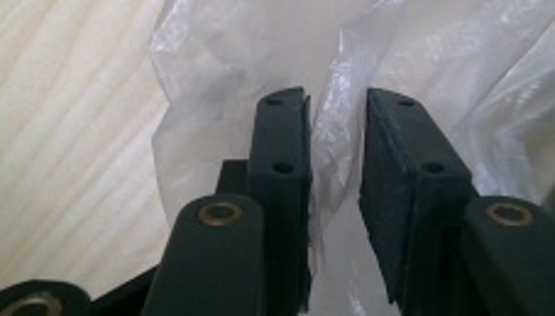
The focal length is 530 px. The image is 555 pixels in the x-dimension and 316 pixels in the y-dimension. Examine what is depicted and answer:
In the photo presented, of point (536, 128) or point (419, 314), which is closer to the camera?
point (419, 314)

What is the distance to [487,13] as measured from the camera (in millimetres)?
132

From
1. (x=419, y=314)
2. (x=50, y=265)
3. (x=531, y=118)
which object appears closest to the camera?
(x=419, y=314)

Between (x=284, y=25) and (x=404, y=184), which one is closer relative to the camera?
(x=404, y=184)

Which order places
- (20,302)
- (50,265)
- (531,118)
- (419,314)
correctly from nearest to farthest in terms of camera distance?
(20,302) < (419,314) < (531,118) < (50,265)

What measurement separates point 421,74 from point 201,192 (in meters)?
0.065

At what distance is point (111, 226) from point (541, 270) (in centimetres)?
11.7

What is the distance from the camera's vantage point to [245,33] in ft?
0.483

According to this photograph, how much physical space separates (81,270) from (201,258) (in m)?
0.095

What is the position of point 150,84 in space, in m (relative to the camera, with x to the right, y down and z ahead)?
(-0.036, -0.021, 0.153)

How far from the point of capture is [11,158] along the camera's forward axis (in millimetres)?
157

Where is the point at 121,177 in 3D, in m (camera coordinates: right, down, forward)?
(-0.044, 0.005, 0.151)

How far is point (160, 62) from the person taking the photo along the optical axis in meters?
0.152

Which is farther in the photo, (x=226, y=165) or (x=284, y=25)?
(x=284, y=25)

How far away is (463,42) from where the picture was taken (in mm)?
132

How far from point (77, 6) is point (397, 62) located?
9.7 centimetres

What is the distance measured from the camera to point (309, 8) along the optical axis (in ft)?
0.469

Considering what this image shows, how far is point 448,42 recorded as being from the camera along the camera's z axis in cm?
13.3

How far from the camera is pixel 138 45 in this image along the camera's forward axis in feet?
0.511

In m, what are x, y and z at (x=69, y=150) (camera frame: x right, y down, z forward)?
(-0.059, -0.002, 0.154)

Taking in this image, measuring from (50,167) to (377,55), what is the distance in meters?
0.097

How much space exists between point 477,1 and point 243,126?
0.227 ft

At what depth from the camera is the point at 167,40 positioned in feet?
0.501
